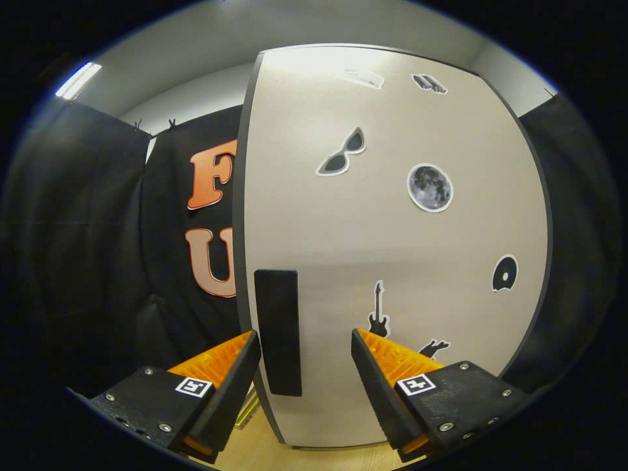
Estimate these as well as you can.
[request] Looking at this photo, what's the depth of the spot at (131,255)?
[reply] It's about 704 millimetres away.
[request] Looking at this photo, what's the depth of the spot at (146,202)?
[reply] It's about 779 millimetres away.
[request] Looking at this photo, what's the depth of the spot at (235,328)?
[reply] It's about 795 millimetres away.
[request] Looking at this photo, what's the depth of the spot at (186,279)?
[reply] It's about 800 millimetres away.
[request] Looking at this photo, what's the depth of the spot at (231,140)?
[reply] It's about 790 millimetres away.
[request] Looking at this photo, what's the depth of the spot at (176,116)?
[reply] It's about 824 millimetres away.
